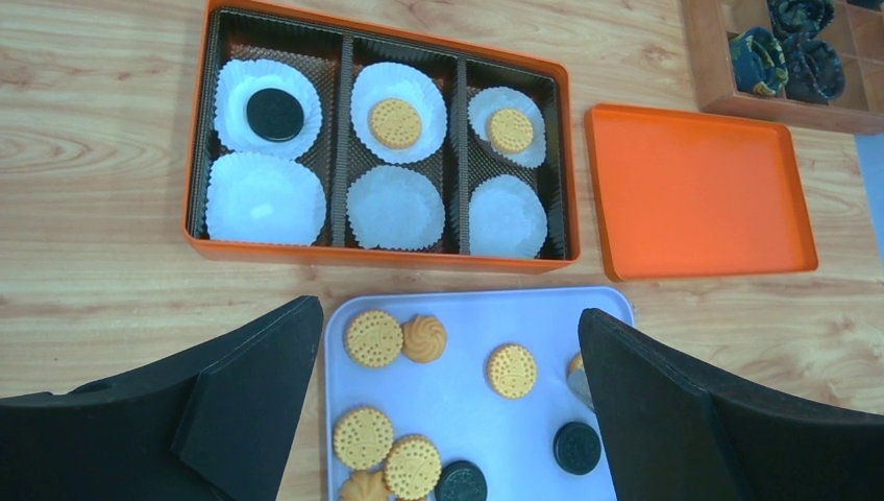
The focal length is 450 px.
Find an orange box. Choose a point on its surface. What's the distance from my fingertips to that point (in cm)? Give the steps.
Where the fingertips would meet: pixel (447, 311), depth: about 14.9 cm
Orange box: pixel (252, 30), depth: about 37.0 cm
Forward = object depth - fingertip depth = 37.0 - 14.9 = 22.1 cm
Right of the fingertips: about -16.3 cm
Down from the fingertips: about -20.4 cm
Total distance = sqrt(forward^2 + right^2 + down^2) = sqrt(22.1^2 + (-16.3)^2 + (-20.4)^2) = 34.2 cm
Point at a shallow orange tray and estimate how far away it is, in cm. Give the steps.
Location: (701, 206)
Opposite edges: (697, 113), (705, 276)
Size in the image = sqrt((705 - 697)^2 + (276 - 113)^2) = 163 px
Actual size: about 20.5 cm
Depth = focal length * actual size / size in the image = 450 * 20.5 / 163 = 56.6 cm
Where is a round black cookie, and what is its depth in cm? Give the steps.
Location: (575, 443)
Opposite edges: (577, 422), (577, 474)
Size in the image = 474 - 422 = 52 px
Actual size: about 4.6 cm
Depth = focal length * actual size / size in the image = 450 * 4.6 / 52 = 39.8 cm
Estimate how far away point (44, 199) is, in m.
0.33
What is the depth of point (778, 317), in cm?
54.8
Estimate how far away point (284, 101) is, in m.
0.38
